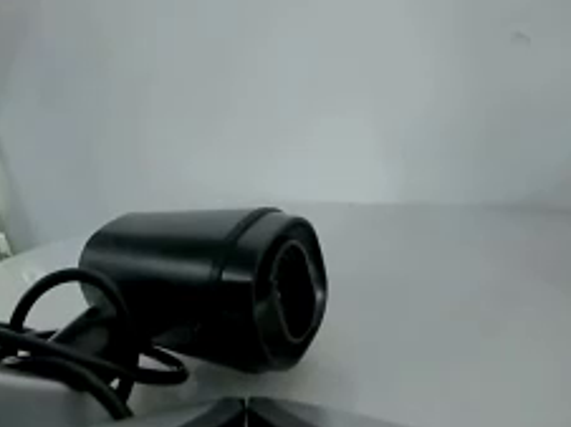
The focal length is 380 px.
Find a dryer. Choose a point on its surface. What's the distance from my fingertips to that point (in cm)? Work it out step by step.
Where the fingertips would meet: at (218, 384), depth ≈ 10.7 cm
Dryer: at (200, 281), depth ≈ 14.8 cm
Forward = object depth - fingertip depth = 14.8 - 10.7 = 4.1 cm
Right of the fingertips ≈ -0.9 cm
Down from the fingertips ≈ -2.3 cm
Distance = √(forward² + right² + down²) = √(4.1² + (-0.9)² + (-2.3)²) = 4.8 cm
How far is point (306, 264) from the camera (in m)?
0.163
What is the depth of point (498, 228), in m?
0.239
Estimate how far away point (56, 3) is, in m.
0.759
